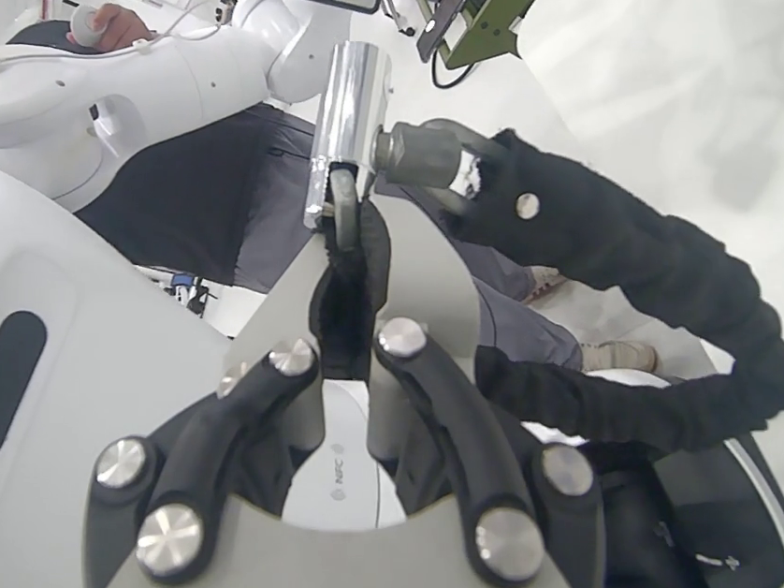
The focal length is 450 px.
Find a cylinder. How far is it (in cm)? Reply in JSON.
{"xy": [354, 102], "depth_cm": 12.1}
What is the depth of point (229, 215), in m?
0.814
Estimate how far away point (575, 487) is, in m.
0.065
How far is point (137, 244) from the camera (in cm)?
80.0
